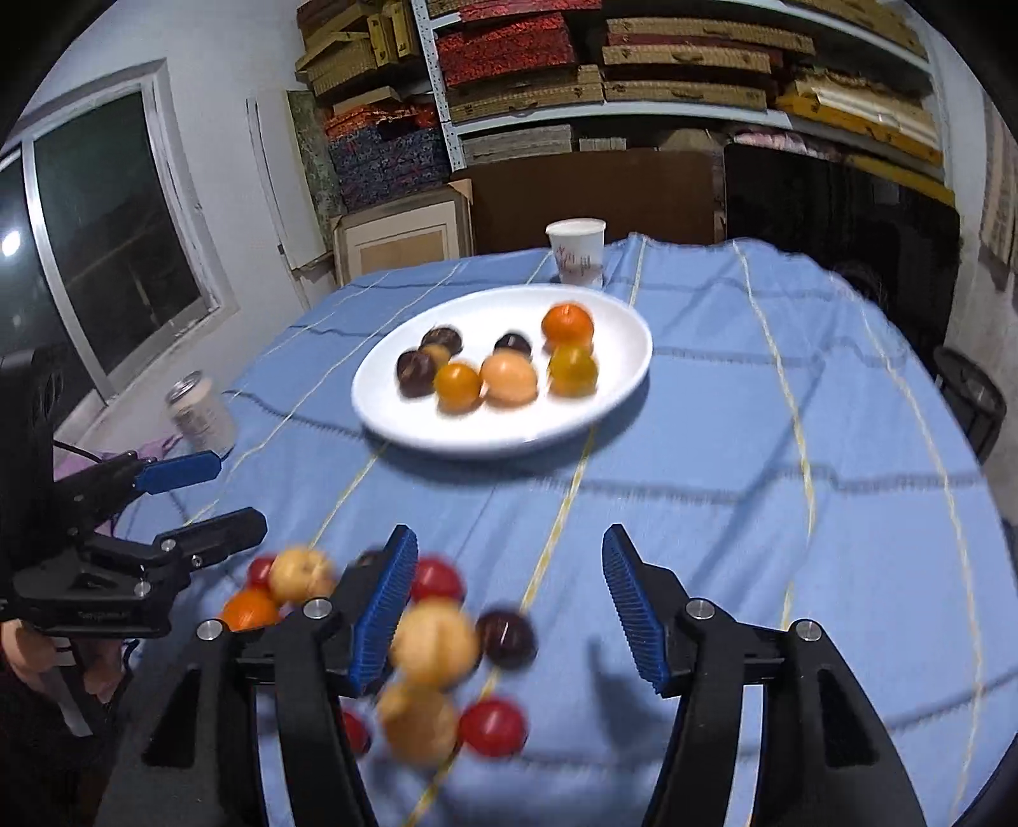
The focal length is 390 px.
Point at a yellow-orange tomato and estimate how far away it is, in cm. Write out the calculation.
Pixel: (567, 322)
Opposite edges: (541, 326), (593, 326)
Apparent size = 593 - 541 = 52 px
True size ≈ 4.5 cm
Distance = focal length * true size / apparent size = 390 * 4.5 / 52 = 33.8 cm
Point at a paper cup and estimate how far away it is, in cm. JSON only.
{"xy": [578, 239], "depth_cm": 41.1}
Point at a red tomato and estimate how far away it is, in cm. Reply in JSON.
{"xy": [493, 724], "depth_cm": 12.6}
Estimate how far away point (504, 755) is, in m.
0.122
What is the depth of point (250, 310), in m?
1.193
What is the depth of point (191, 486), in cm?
31.4
